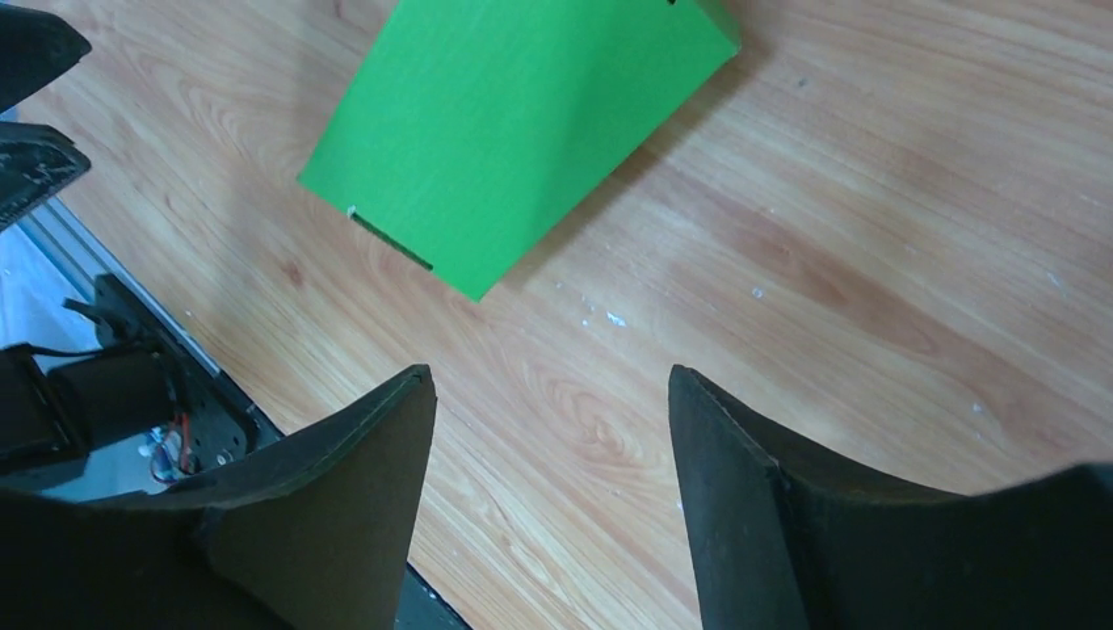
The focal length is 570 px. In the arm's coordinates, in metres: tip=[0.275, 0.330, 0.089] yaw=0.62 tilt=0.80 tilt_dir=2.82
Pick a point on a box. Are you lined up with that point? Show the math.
Box: at (505, 145)
Going straight down, the gripper lands at: (641, 316)
Gap right in the picture ~ -0.035 m
Gap up in the picture ~ 0.062 m
Picture right, in the arm's axes = (cos(yaw), sin(yaw)) = (cos(0.62), sin(0.62)) = (0.814, 0.581)
Picture up, in the arm's axes = (-sin(yaw), cos(yaw)) = (-0.581, 0.814)
Move = gap right * picture right + gap up * picture up = -0.035 * (0.814, 0.581) + 0.062 * (-0.581, 0.814) = (-0.065, 0.030) m
Target = tip + move = (0.275, 0.330) + (-0.065, 0.030) = (0.210, 0.360) m
Length of the move = sqrt((-0.065)**2 + 0.030**2) = 0.072 m
Lined up (within 0.02 m)? 0.072 >= 0.02, so no
